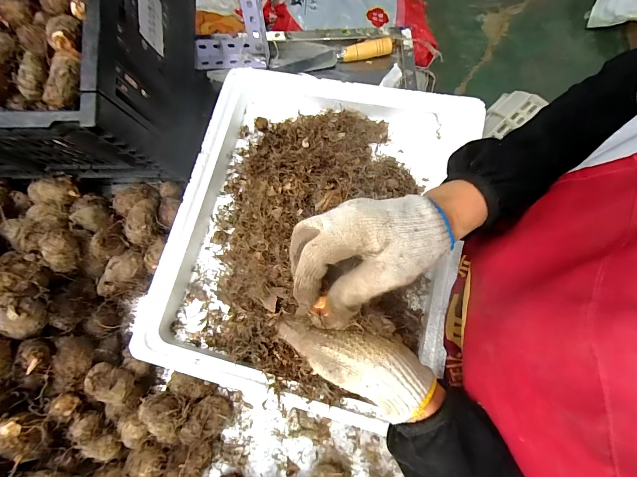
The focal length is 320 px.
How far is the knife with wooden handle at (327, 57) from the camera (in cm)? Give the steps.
Edges: (271, 69), (393, 43)
True size ≈ 21.2 cm
Size in the image = √((393 - 271)² + (69 - 43)²) = 125 px
Depth = focal length × true size / size in the image = 320 × 21.2 / 125 = 54.3 cm
